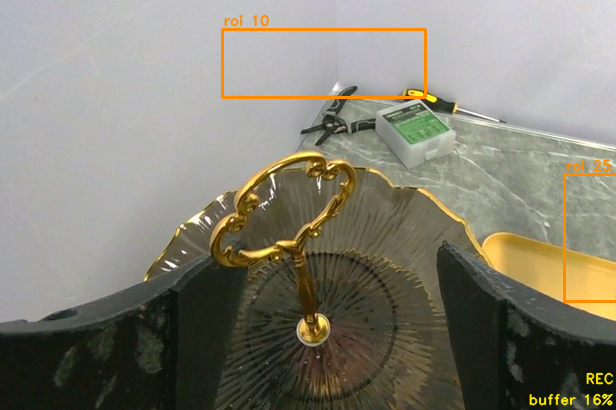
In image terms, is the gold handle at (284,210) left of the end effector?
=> Yes.
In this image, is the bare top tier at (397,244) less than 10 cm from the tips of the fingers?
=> Yes.
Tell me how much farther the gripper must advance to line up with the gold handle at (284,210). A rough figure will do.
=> 5 cm.
